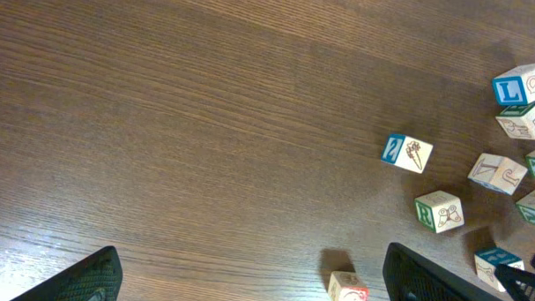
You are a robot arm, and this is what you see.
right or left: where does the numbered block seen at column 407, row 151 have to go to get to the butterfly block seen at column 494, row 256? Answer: Right.
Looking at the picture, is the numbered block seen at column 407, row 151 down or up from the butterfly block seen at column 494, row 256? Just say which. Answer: Up.
